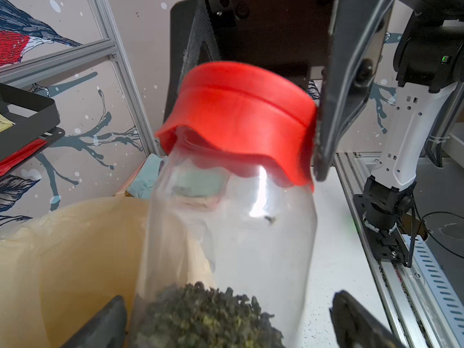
(1) Determine how far the end effector tips are from the jar. Answer in mm. Return JSON.
Solution: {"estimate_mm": 37}
